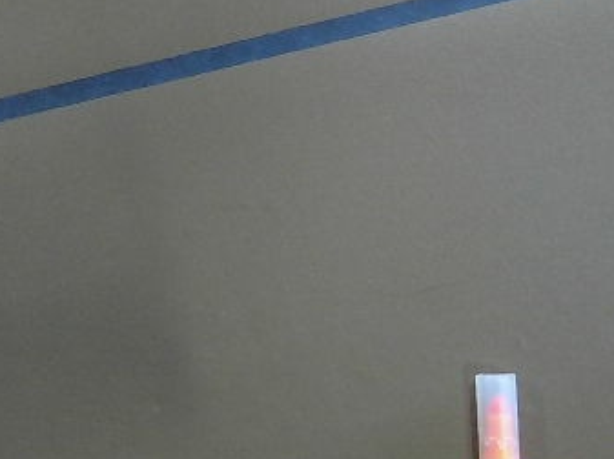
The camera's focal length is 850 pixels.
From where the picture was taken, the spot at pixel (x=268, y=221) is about 0.350 m away.
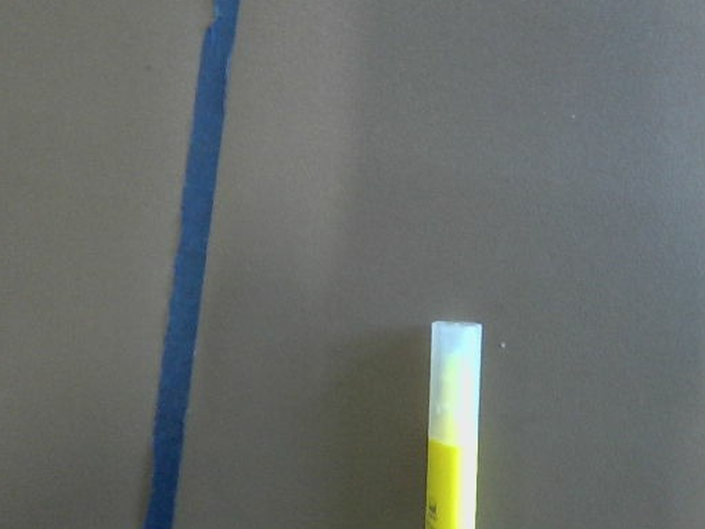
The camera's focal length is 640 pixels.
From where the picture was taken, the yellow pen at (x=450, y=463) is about 0.196 m away.
